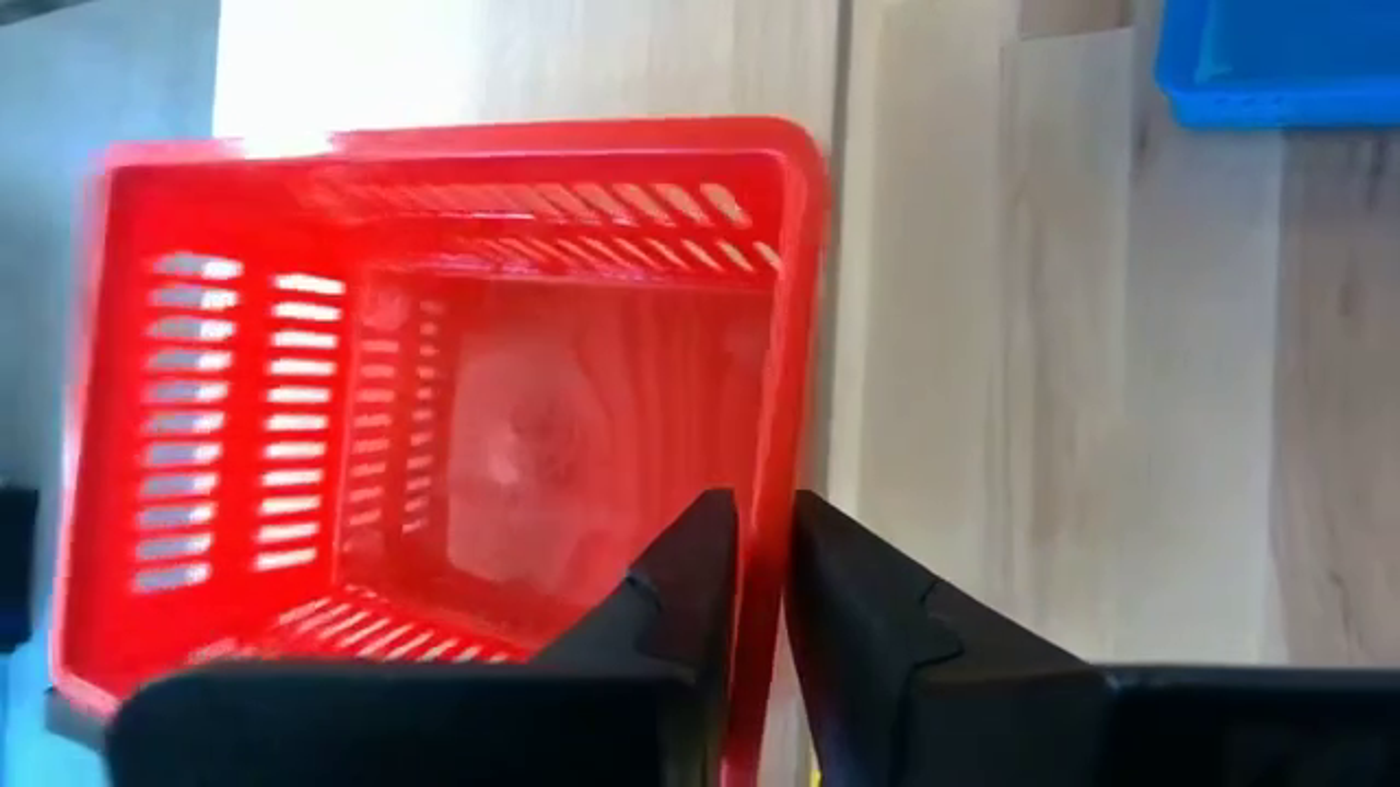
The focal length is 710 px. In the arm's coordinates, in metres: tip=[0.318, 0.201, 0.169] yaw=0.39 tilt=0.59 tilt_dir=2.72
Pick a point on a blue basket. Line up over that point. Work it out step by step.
Blue basket: at (1237, 88)
Where the gripper would land: (929, 476)
Gap right in the picture ≈ 0.094 m
Gap up in the picture ≈ 0.112 m
Picture right, in the arm's axes = (cos(yaw), sin(yaw)) = (cos(0.39), sin(0.39)) = (0.925, 0.380)
Picture up, in the arm's axes = (-sin(yaw), cos(yaw)) = (-0.380, 0.925)
Move = gap right × picture right + gap up × picture up = 0.094 × (0.925, 0.380) + 0.112 × (-0.380, 0.925) = (0.044, 0.139) m
New position = tip + move = (0.318, 0.201) + (0.044, 0.139) = (0.362, 0.340) m
Distance to move = √(0.044² + 0.139²) = 0.146 m
Lined up before the move (within 0.02 m)? 0.146 ≥ 0.02, so no
